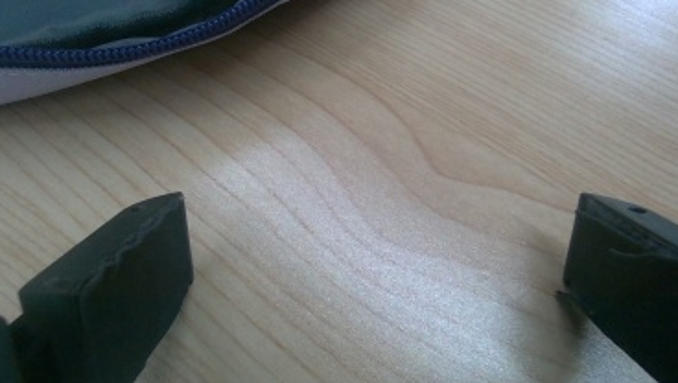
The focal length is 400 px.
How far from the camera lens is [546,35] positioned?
133mm

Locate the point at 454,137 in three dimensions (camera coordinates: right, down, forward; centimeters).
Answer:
(3.3, -1.6, 11.5)

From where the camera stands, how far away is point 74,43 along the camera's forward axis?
11.9 cm

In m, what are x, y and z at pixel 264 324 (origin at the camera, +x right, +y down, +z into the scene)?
(-0.017, 0.031, 0.093)

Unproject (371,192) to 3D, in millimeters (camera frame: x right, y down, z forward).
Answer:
(9, 0, 108)

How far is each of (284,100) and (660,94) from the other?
116mm

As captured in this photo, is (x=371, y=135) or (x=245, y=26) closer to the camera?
(x=371, y=135)

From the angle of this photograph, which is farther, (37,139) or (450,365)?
(37,139)

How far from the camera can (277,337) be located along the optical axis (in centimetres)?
9.2

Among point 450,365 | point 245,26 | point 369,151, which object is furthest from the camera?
point 245,26

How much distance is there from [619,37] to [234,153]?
5.20 inches

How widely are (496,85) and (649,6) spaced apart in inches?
2.77

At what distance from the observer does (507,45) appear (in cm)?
13.1

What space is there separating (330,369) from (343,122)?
0.066 metres

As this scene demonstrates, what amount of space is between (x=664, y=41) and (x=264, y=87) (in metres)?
0.133

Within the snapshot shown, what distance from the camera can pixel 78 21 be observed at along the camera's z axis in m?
0.125

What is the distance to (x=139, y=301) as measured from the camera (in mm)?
64

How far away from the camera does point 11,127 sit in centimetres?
11.8

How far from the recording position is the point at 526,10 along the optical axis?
0.455ft

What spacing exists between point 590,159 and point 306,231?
0.269 feet

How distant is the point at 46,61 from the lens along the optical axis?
9.1 cm

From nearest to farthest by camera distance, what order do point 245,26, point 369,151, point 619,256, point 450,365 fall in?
point 619,256 → point 450,365 → point 369,151 → point 245,26
